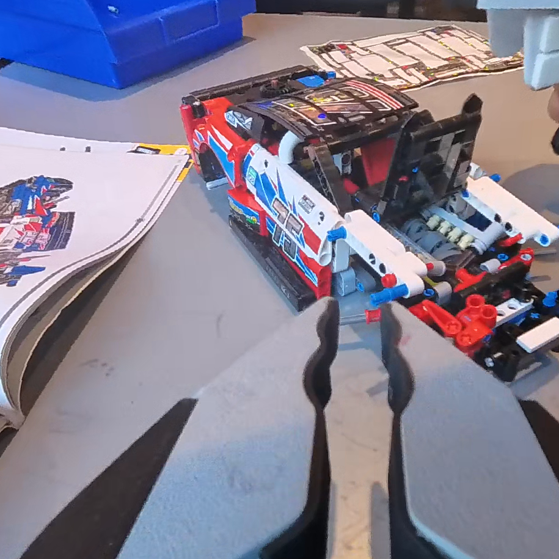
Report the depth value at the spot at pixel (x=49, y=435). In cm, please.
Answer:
about 22.2 cm
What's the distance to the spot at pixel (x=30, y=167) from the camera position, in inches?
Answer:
about 16.5 in
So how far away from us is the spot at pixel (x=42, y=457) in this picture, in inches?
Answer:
about 8.4 in
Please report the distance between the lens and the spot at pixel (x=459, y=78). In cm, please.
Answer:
about 49.9 cm
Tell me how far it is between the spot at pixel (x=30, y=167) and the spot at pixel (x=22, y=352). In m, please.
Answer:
about 0.224 m
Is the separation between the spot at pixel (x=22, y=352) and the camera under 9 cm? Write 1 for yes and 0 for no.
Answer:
0
